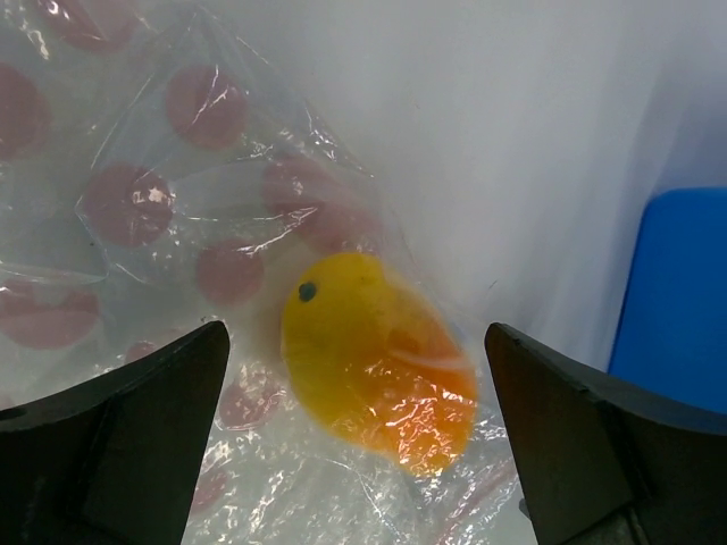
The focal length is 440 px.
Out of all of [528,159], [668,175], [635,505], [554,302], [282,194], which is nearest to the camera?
[635,505]

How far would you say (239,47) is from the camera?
145 mm

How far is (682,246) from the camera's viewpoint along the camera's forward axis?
1.021 ft

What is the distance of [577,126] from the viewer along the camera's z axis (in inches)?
10.23

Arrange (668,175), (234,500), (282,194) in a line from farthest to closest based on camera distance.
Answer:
(668,175) → (234,500) → (282,194)

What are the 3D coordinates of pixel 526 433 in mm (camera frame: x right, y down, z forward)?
(42, 41, 115)

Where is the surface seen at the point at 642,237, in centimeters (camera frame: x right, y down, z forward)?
(21.3, -3.0, 33.7)

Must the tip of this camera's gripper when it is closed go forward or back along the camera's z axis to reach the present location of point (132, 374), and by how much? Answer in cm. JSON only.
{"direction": "back", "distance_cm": 5.4}

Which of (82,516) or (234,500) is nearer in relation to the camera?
(82,516)

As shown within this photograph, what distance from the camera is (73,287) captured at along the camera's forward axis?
0.444ft

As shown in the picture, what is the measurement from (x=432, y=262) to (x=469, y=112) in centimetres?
7.4

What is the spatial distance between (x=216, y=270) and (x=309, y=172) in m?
0.05

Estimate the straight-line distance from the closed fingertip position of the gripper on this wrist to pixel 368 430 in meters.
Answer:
0.04

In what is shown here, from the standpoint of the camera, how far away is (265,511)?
20.1cm

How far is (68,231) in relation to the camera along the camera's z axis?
0.429 feet

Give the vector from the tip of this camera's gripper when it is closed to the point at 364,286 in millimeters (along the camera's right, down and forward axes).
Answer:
(1, -16, 15)

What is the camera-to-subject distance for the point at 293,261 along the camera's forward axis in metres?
0.18

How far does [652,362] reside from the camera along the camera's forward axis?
333 mm

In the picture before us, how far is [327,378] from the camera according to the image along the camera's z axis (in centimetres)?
16.0

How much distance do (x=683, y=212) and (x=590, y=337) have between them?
11.0cm

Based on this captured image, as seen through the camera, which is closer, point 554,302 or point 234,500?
point 234,500

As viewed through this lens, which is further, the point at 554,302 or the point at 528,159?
the point at 554,302

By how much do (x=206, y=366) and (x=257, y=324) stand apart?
0.161 feet

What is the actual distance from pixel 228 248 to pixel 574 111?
0.21 m

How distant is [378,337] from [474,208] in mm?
102

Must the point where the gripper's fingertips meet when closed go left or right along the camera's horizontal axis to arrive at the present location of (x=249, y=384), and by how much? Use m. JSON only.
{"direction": "left", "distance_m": 0.045}

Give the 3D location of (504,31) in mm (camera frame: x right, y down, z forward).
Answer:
(67, -117, 209)
